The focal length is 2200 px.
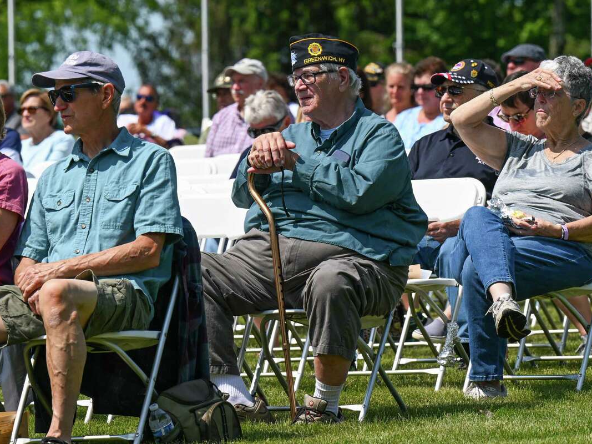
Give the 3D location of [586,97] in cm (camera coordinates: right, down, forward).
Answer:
(153, -65, 1157)

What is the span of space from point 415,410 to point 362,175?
1273 millimetres

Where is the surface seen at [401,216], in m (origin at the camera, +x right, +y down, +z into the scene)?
(0.50, -0.03, 10.47)

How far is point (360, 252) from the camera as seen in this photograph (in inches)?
402

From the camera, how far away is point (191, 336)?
9632 mm

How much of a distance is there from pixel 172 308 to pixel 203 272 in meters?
1.27

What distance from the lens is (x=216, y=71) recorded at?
245 ft

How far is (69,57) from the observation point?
10005 millimetres

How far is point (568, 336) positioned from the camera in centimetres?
1726

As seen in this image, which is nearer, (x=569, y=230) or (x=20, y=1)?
(x=569, y=230)

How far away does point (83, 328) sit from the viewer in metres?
8.75

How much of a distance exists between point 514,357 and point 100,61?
17.5ft

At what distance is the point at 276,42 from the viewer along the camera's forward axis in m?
70.6

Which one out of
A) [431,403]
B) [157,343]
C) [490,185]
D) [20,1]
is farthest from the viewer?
[20,1]

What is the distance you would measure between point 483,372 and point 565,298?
961 mm

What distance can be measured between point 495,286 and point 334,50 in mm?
1412

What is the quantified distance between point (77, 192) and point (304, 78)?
1.69m

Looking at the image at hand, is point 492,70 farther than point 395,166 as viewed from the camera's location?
Yes

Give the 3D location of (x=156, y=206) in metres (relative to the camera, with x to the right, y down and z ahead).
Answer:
(-0.59, -0.07, 9.39)

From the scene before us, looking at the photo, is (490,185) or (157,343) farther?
(490,185)

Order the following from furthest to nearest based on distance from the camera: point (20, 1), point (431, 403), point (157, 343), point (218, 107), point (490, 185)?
point (20, 1), point (218, 107), point (490, 185), point (431, 403), point (157, 343)

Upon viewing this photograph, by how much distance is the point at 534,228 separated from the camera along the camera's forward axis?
11214 millimetres

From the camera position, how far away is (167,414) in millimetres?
9319
